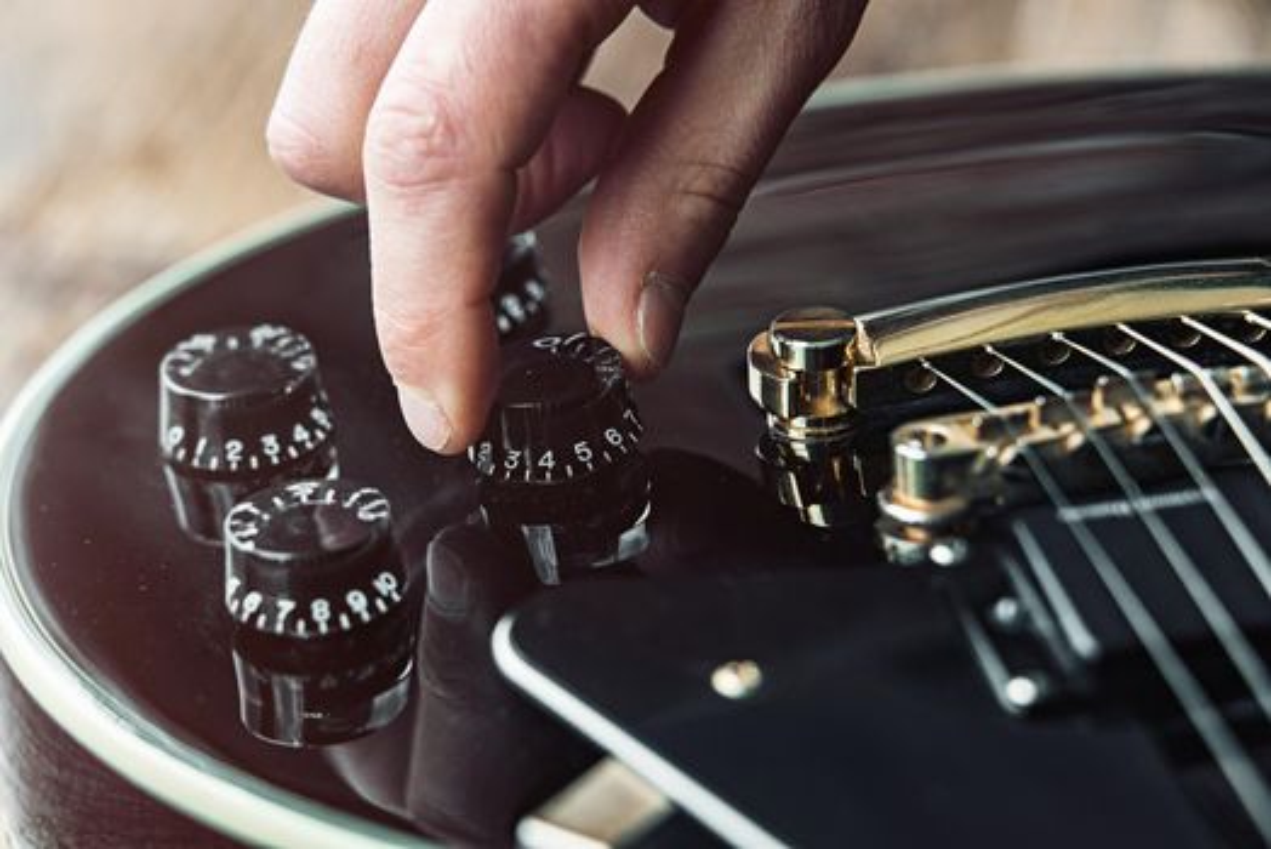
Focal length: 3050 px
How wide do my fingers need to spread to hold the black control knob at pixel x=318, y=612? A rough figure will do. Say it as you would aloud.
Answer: twenty-three millimetres
